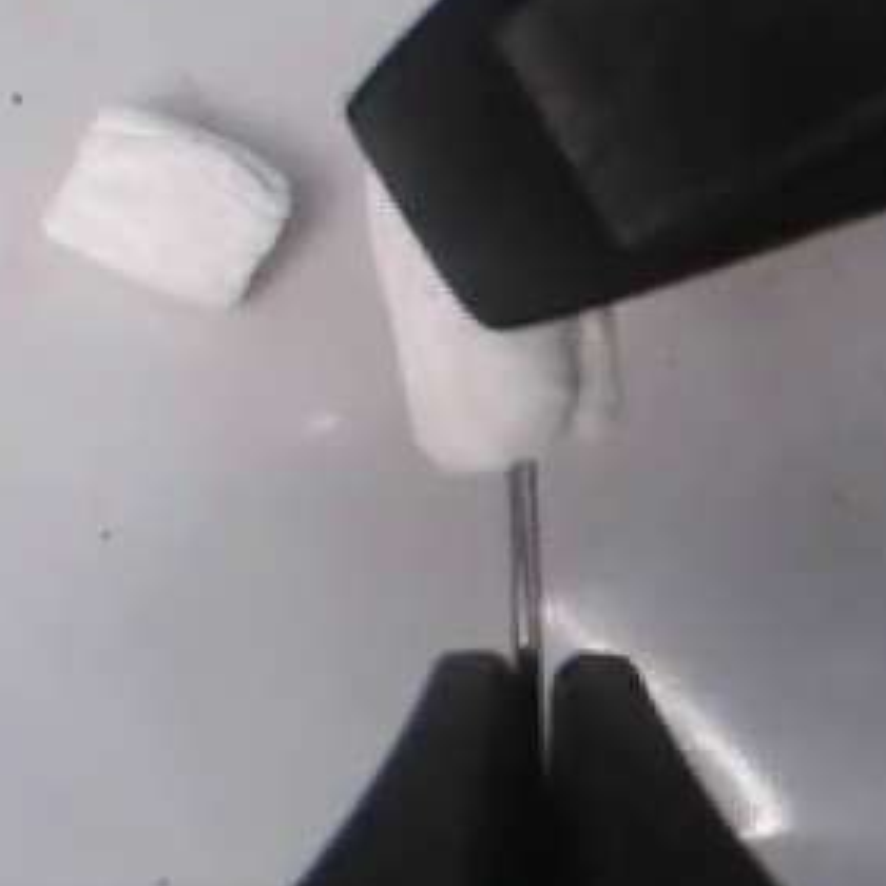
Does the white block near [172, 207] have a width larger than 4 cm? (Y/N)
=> N
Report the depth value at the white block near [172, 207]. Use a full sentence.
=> In camera coordinates, the white block near [172, 207] has a depth of 200 mm.
